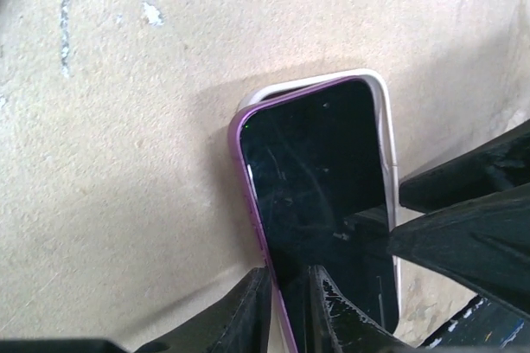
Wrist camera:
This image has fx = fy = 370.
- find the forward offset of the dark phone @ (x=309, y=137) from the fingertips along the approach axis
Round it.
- 4 cm
